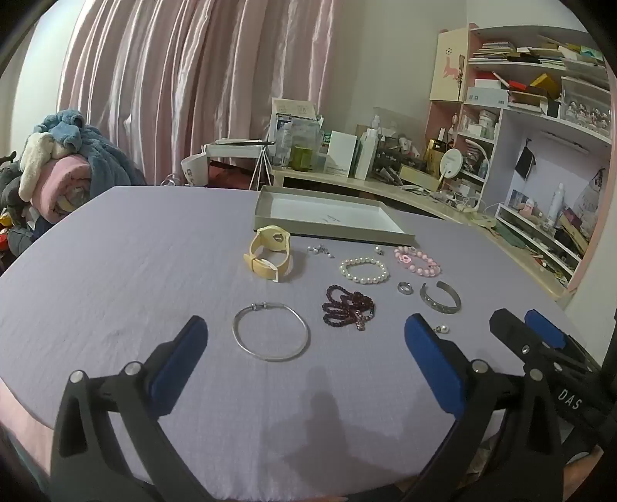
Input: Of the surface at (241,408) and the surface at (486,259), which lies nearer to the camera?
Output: surface at (241,408)
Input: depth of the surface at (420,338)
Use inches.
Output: 3.6
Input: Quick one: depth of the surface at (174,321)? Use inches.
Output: 7.8
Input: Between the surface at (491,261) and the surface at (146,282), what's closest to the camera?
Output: surface at (146,282)
